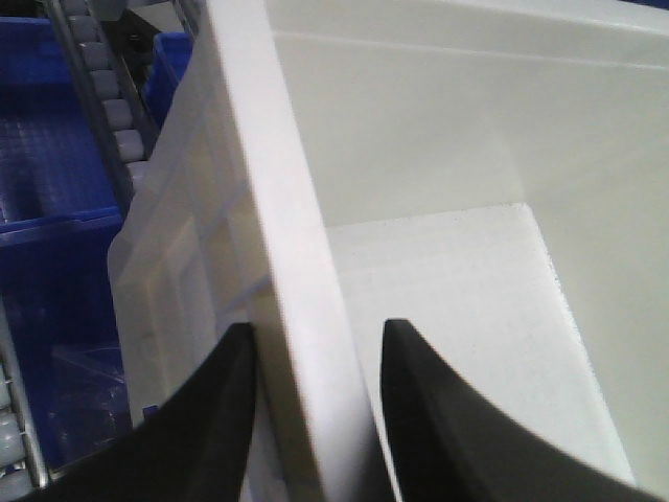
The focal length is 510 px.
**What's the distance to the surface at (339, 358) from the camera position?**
4.1 inches

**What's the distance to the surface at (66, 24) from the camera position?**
19.9 inches

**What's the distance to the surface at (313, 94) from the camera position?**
8.2 inches

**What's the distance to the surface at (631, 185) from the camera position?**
13.9 inches

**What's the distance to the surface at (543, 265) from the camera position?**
16.9 inches

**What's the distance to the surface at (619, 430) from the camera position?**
16.1 inches

